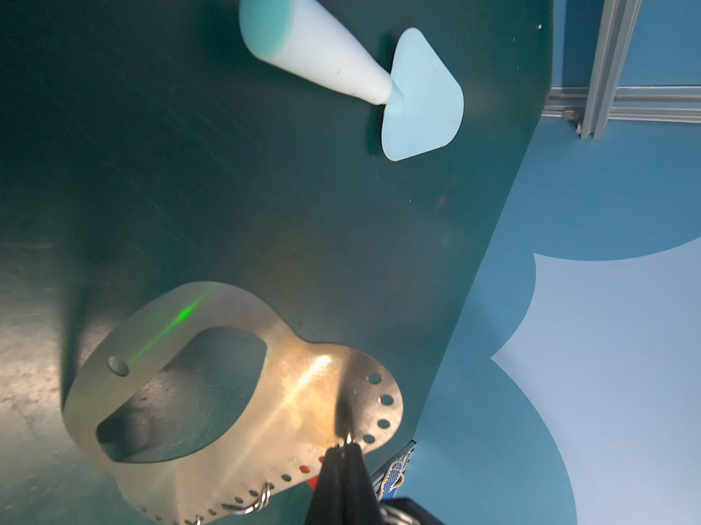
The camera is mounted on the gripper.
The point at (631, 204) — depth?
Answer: 50.9 centimeters
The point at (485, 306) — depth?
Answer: 58.5 centimeters
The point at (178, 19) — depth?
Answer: 11.1 centimeters
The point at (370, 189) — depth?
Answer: 22.9 centimeters
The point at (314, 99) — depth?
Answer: 16.6 centimeters
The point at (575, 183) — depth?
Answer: 54.5 centimeters
